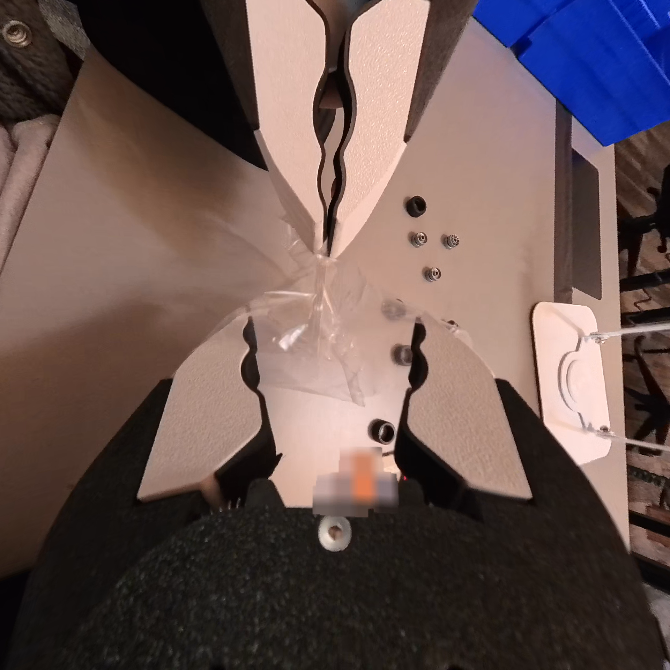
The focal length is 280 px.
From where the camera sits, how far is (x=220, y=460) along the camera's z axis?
6.5 centimetres

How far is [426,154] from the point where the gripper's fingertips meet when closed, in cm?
29.5

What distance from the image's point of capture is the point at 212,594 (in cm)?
4.3

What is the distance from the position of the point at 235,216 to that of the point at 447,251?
235mm

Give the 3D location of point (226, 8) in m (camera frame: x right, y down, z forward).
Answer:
(-0.036, -0.108, 0.093)

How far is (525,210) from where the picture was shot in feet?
1.326

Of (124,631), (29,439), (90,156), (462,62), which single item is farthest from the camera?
(462,62)

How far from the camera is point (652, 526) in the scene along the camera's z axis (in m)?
1.323

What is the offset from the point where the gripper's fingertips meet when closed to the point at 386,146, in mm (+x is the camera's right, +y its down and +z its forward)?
(21, -67, -31)

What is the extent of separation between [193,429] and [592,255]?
0.637 meters

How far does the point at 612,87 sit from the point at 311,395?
2.170 ft

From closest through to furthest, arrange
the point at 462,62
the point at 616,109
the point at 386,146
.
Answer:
the point at 386,146 → the point at 462,62 → the point at 616,109

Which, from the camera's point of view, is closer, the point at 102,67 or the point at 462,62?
the point at 102,67

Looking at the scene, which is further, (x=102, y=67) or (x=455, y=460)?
(x=102, y=67)

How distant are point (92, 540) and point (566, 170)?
674 millimetres

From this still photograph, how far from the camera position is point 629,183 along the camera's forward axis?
7.668 feet

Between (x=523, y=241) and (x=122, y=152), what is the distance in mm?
459

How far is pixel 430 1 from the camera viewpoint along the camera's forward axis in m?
0.096

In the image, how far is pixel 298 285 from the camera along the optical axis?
239 mm

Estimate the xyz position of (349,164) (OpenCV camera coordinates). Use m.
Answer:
(0.006, -0.069, 0.114)

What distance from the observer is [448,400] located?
0.081 metres

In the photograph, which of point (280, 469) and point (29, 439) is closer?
point (29, 439)

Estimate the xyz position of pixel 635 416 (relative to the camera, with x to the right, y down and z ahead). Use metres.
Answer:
(2.013, 0.544, 1.884)

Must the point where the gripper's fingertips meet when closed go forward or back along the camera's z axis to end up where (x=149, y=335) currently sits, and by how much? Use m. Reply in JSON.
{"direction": "forward", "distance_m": 0.049}

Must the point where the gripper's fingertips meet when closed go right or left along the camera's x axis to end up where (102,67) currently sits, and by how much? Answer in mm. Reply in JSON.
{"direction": "left", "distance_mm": 164}

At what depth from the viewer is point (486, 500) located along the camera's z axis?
0.191 ft

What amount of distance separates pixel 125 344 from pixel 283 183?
0.154 metres
